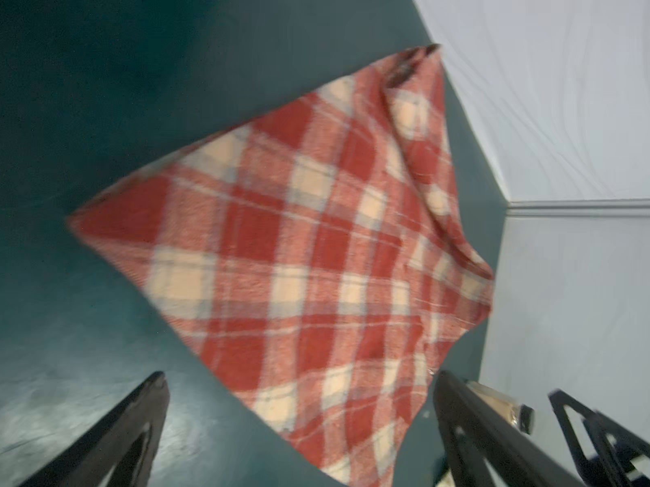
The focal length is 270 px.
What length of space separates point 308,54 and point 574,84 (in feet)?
1.37

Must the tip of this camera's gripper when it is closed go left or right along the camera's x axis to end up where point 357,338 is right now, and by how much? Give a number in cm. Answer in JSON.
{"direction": "right", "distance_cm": 4.4}

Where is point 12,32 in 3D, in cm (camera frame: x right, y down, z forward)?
(-15.0, -9.5, 11.5)

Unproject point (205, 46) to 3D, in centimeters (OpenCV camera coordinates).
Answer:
(-8.4, -12.9, 18.0)

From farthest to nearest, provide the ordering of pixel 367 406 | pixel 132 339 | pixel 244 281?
pixel 367 406 → pixel 244 281 → pixel 132 339

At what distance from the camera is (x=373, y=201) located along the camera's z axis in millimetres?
314

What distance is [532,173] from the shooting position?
0.63 metres

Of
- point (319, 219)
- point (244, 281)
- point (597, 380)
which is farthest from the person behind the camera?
point (597, 380)

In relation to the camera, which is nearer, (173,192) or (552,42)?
(173,192)

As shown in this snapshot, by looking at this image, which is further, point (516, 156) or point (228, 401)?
point (516, 156)

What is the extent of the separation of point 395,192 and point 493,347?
540 millimetres

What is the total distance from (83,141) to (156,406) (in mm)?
139

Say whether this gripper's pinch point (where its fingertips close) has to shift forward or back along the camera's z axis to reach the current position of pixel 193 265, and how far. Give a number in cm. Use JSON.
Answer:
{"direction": "forward", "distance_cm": 8.0}

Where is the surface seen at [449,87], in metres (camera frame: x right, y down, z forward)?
(0.199, -0.236, 0.455)

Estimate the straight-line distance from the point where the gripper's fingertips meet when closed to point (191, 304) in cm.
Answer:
11.2

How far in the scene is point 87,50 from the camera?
5.29 inches

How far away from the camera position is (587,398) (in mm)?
579

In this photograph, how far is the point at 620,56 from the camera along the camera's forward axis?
0.38 meters

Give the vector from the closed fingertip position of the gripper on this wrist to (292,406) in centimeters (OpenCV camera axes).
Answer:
(-2.0, 8.6, 15.0)

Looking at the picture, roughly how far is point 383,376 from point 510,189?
58.6 cm

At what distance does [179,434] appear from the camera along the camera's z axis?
18.7 centimetres

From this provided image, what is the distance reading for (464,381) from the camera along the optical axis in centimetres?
58.8

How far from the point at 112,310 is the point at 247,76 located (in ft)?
0.59

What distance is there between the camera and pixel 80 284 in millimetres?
141

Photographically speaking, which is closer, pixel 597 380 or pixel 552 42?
pixel 552 42

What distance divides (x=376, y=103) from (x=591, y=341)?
64.6 cm

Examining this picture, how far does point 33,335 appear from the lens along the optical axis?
0.421 ft
